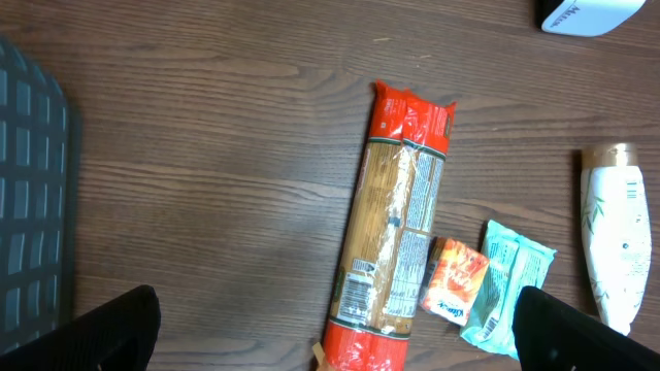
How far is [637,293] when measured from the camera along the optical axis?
1.153ft

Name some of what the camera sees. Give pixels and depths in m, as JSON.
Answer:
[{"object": "barcode", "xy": [360, 283], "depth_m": 0.317}, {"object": "packet", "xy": [397, 227], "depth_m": 0.319}, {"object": "basket", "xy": [31, 207], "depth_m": 0.248}]

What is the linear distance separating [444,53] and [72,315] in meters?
0.47

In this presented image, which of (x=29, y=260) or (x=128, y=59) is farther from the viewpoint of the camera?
(x=128, y=59)

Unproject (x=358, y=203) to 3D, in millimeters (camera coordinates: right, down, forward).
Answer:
(26, 17, 335)

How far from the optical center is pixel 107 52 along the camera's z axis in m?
0.34

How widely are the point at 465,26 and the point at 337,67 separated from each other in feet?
0.54

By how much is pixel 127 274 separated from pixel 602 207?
49.5 centimetres

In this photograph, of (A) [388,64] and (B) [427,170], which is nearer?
(B) [427,170]

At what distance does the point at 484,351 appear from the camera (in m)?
0.36

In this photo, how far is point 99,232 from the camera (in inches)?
12.65

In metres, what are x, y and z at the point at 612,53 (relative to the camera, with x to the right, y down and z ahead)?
(0.350, -0.167, 0.414)

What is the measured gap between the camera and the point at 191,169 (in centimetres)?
33.7

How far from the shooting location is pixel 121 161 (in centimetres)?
32.9

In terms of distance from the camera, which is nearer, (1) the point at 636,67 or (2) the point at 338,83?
(2) the point at 338,83

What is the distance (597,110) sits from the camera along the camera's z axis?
1.325 ft

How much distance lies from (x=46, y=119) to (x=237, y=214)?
174 millimetres

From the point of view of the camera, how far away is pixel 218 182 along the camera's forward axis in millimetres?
339
